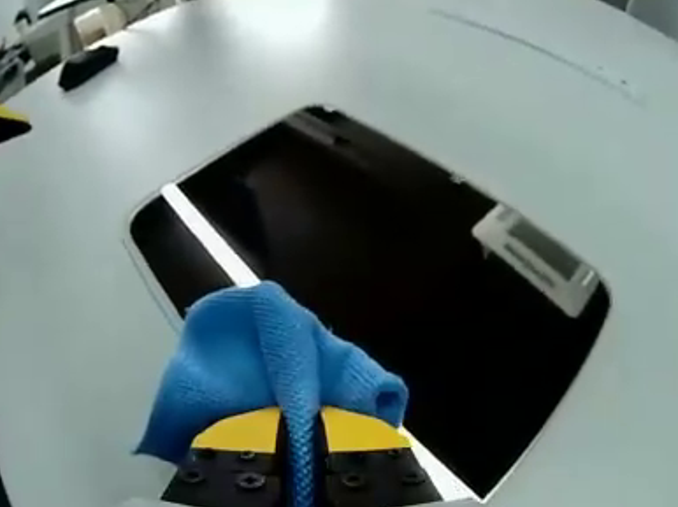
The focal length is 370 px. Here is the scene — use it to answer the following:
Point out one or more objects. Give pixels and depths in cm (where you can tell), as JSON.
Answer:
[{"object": "mirror", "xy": [401, 255]}, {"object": "cloth", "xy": [262, 369], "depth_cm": 11.9}]

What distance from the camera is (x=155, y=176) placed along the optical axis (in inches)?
8.92

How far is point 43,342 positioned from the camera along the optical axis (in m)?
0.152

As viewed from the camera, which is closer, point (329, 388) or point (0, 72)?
point (329, 388)

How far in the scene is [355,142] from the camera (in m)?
0.223

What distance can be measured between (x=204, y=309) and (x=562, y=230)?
0.610 ft

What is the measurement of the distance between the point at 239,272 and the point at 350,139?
112 millimetres

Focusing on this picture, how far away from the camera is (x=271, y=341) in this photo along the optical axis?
0.397ft

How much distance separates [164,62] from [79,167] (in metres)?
0.193

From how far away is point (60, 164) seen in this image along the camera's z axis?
0.253 meters

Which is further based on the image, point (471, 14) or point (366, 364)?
point (471, 14)

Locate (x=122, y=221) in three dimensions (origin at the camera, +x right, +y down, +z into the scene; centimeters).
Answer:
(-13.4, -2.0, 20.2)

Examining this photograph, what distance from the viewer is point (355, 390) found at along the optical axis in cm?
11.3

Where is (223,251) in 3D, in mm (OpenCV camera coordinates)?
(-57, -1, 178)

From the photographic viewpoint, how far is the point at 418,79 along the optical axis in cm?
28.0

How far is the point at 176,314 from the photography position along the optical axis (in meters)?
0.158

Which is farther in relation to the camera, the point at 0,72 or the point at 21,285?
the point at 0,72

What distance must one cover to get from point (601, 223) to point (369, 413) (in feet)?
0.585
